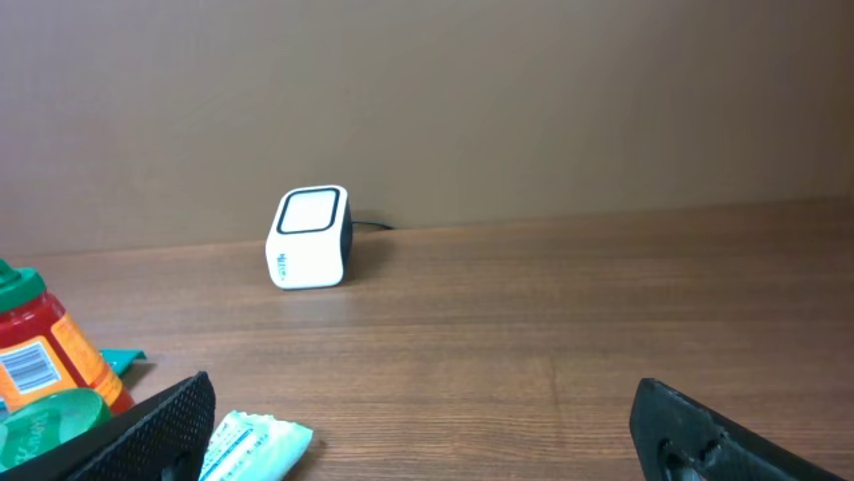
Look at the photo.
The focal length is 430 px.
Suppose a coordinate system puts the bottle at [51, 362] at a lower x than the white cube-shaped scanner. Toward which image side, left or right, does x increase? Answer: Right
Which side of the bottle at [51, 362] would I tap, right or left as seen in the image, to move it closer to the white cube-shaped scanner? Answer: Left
Assuming the bottle at [51, 362] and the white cube-shaped scanner were identical in real size, which would cover fewer pixels, the white cube-shaped scanner or the bottle at [51, 362]? Answer: The white cube-shaped scanner
If pixel rows were numbered from the bottom of the photo upward, which of the white cube-shaped scanner or the bottle at [51, 362] would sit on a higher-numbered row? Answer: The white cube-shaped scanner
